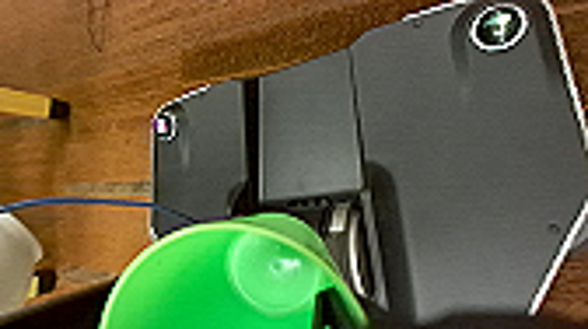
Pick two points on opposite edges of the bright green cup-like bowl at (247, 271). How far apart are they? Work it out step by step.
Actual size ≈ 8.2 cm
Endpoints: (124, 271), (337, 271)
Apparent size = 337 - 124 = 213 px
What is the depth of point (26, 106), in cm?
114.7
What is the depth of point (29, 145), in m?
1.363
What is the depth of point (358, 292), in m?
0.360
